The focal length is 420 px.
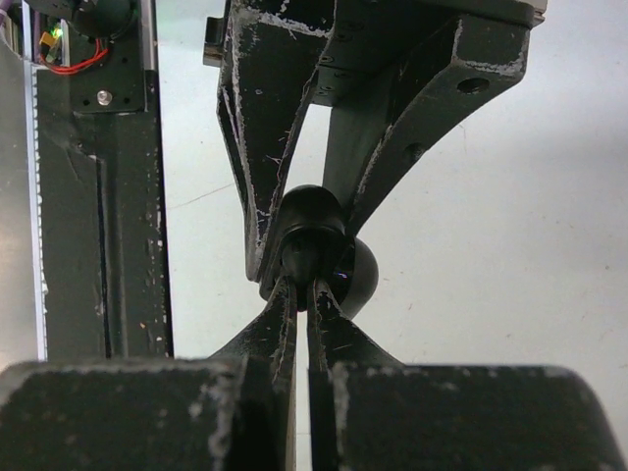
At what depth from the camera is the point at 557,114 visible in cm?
44.4

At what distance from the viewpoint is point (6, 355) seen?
1.344ft

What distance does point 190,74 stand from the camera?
1.397 feet

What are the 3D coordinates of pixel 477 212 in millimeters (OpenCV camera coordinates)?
(168, -24, 438)

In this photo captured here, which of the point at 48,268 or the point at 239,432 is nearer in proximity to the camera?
the point at 239,432

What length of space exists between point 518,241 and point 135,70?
42.6 cm

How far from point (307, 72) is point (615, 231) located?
46.8 cm

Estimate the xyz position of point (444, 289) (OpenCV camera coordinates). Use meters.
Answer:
(0.133, 0.056, 0.436)

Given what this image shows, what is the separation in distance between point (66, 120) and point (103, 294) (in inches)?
7.03

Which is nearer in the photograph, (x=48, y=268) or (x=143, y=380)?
(x=143, y=380)

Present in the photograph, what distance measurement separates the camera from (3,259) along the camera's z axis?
411mm

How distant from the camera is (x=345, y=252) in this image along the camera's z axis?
0.489 feet

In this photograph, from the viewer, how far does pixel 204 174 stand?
0.425 meters

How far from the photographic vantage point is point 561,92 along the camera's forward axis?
444 millimetres

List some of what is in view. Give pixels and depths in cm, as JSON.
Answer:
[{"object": "glossy black earbud", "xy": [300, 257], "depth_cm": 14.2}]

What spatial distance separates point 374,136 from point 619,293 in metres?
0.441

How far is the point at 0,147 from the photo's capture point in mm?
412

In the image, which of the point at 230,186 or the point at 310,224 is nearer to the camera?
the point at 310,224
